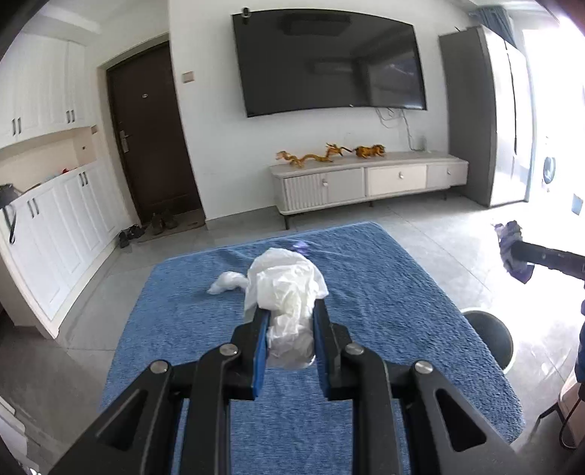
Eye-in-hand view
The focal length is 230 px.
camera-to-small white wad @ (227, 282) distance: 0.42 m.
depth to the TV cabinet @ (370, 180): 1.61 m.
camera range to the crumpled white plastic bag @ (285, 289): 0.11 m.
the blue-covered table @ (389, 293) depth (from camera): 0.37 m.
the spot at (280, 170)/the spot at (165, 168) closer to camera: The spot at (280, 170).
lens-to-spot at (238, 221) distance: 1.89 m.
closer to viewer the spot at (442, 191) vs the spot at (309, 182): The spot at (309, 182).
